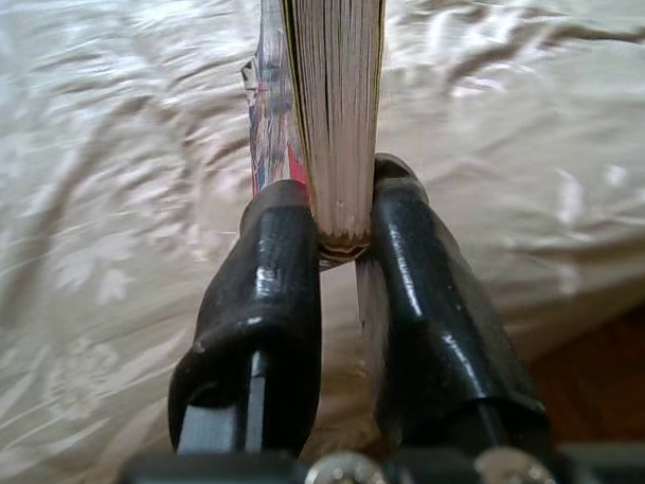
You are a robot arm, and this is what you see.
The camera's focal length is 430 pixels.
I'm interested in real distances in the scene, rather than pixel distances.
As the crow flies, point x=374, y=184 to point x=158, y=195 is 37 cm.
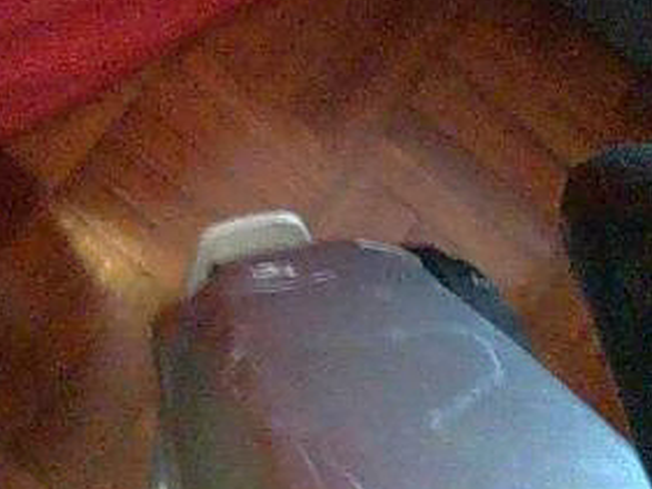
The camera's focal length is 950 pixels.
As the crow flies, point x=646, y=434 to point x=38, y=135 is 48 cm.
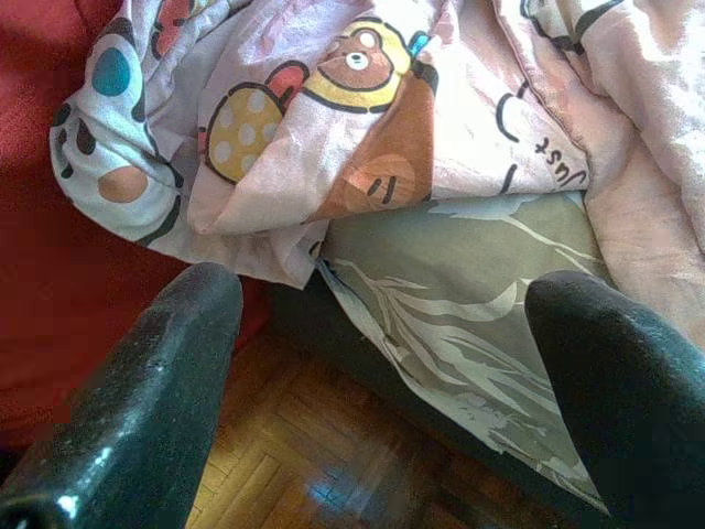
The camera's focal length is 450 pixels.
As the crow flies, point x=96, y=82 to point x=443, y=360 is 33 cm.
